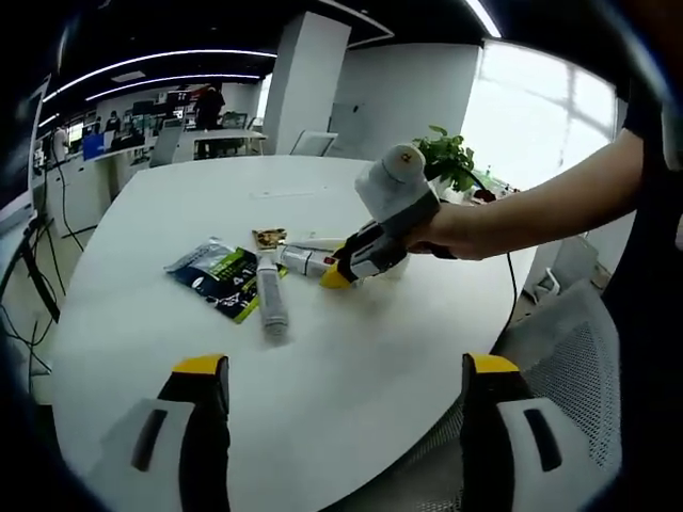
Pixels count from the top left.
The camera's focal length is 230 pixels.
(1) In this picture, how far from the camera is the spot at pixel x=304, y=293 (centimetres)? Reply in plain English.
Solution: The camera sees the spot at pixel x=304, y=293 at a depth of 30 centimetres.
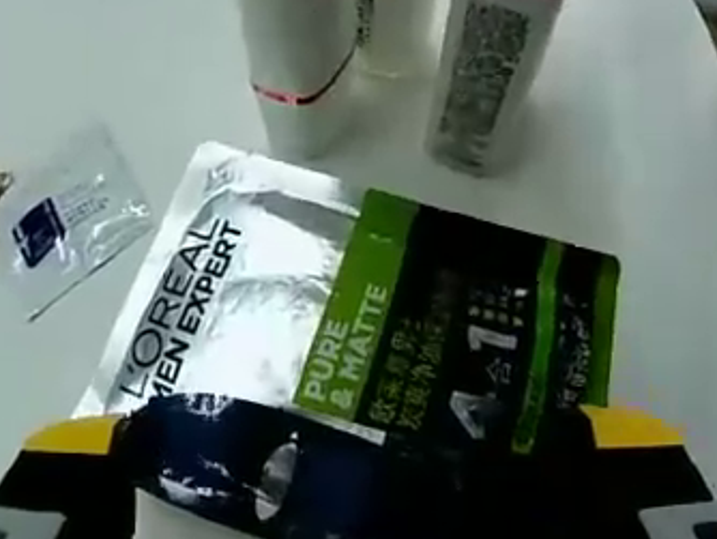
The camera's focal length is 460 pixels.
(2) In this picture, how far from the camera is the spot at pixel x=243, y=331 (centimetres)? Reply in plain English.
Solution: The camera sees the spot at pixel x=243, y=331 at a depth of 13 centimetres.
